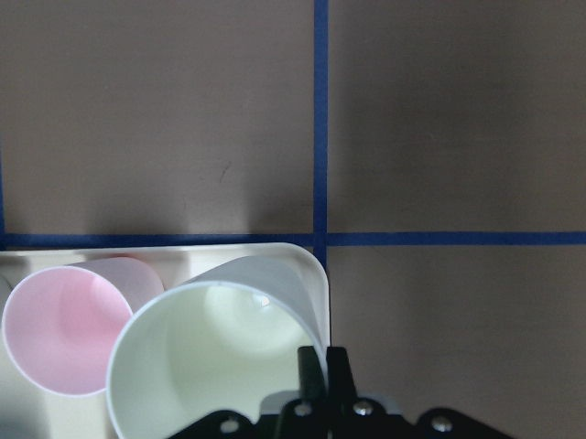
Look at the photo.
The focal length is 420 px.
Operator: i need the depth for the cup at (206, 357)
Robot: 211mm
Operator: If you stretched a string from the surface at (151, 188) straight to the surface at (305, 56), how long would it be?
Robot: 147mm
Operator: What's the depth of the surface at (189, 228) in this frame?
Robot: 315mm
